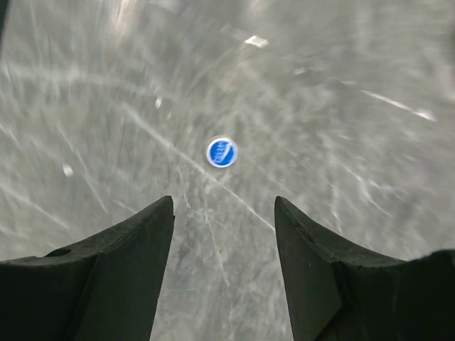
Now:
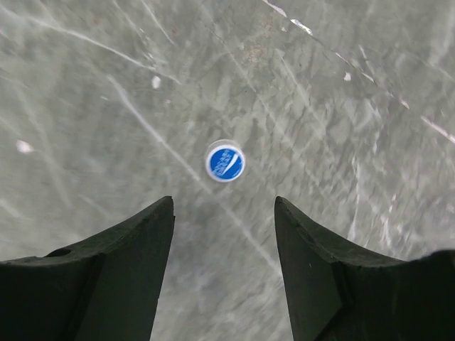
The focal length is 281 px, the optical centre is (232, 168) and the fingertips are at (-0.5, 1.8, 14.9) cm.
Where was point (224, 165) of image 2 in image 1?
[221, 154]
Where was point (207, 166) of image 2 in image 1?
[209, 157]
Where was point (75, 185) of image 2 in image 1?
[109, 194]
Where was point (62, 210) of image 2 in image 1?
[102, 216]
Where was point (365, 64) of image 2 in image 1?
[312, 59]
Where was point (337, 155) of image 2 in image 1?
[306, 131]
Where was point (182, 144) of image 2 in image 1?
[186, 145]
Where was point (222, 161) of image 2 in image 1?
[219, 151]
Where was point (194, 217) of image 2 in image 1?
[206, 203]
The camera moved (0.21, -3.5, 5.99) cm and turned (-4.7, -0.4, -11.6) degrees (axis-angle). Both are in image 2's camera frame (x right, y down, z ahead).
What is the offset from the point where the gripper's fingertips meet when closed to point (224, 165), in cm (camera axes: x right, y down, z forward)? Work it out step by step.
In image 1: (221, 154)
Lens distortion: small
Without the rotation = (221, 154) rotated by (4.7, 0.4, 11.6) degrees = (228, 129)
Parallax in y = 129 - 165 = -36 px
Pixels from centre = 129 - 168 = -39 px
Depth = (focal length · move down - pixels from centre · move ahead) / parallax = (281 · (-3.5) - (-39) · 5.99) / (-36) = (-983.5 - (-233.61)) / (-36) = -749.89 / (-36) = 20.8 cm
Right of the camera = (x - centre x) · depth / focal length = (224 - 232) · 20.8 / 281 = -0.6 cm
Down from the camera = (y - centre y) · depth / focal length = (165 - 168) · 20.8 / 281 = -0.2 cm
Offset = (right, down, depth) - fingertips = (-0.6, -0.2, 20.8) - (-0.5, 1.8, 14.9) = (-0.1, -2.0, 5.9) cm
Would the fingertips close on that exact spot? no
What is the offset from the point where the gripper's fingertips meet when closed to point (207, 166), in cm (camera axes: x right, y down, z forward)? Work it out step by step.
In image 1: (209, 157)
Lens distortion: small
Without the rotation = (209, 157) rotated by (4.7, 0.4, 11.6) degrees = (216, 130)
Parallax in y = 130 - 166 = -36 px
Pixels from centre = 130 - 168 = -38 px
Depth = (focal length · move down - pixels from centre · move ahead) / parallax = (281 · (-3.5) - (-38) · 5.99) / (-36) = (-983.5 - (-227.62)) / (-36) = -755.88 / (-36) = 21.0 cm
Right of the camera = (x - centre x) · depth / focal length = (207 - 232) · 21.0 / 281 = -1.9 cm
Down from the camera = (y - centre y) · depth / focal length = (166 - 168) · 21.0 / 281 = -0.1 cm
Offset = (right, down, depth) - fingertips = (-1.9, -0.1, 21.0) - (-0.5, 1.8, 14.9) = (-1.4, -1.9, 6.1) cm
Would the fingertips close on that exact spot? no
